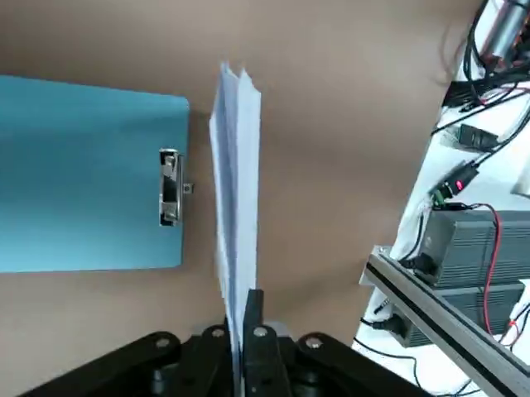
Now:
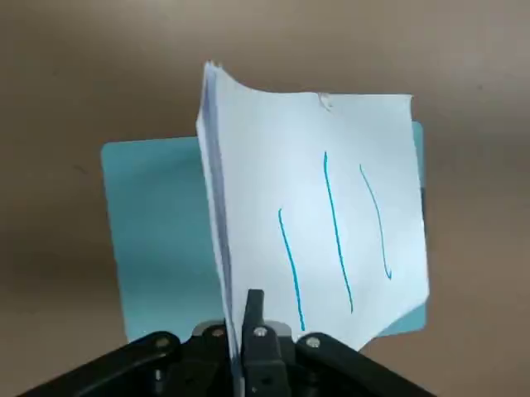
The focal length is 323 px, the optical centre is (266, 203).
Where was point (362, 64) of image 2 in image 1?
[132, 34]
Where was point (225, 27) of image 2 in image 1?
out of view
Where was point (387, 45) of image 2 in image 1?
[160, 20]
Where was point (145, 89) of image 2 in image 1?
out of view
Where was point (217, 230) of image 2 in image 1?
moved
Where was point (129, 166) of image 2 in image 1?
out of view
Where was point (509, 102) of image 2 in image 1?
[270, 95]
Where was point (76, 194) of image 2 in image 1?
out of view
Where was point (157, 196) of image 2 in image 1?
out of view
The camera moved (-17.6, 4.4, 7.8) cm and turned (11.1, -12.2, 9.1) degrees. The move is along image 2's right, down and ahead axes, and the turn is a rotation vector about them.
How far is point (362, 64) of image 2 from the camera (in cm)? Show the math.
Same point in image 1: (132, 34)
Lens distortion: small
Corrected for the turn = (132, 34) rotated by (-11.1, 12.2, -9.1) degrees = (197, 130)
Shift in x = 197 − 362 = -165 px
Pixels from centre = 197 − 266 = -69 px
Depth = (focal length × move right − pixels from centre × move ahead) / shift = (323 × (-17.6) − (-69) × 7.8) / (-165) = (-5684.8 − (-538.2)) / (-165) = -5146.6 / (-165) = 31.2 cm
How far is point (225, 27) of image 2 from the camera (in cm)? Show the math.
Same point in image 1: out of view, so can't triangulate
Estimated depth ≈ 28.8 cm
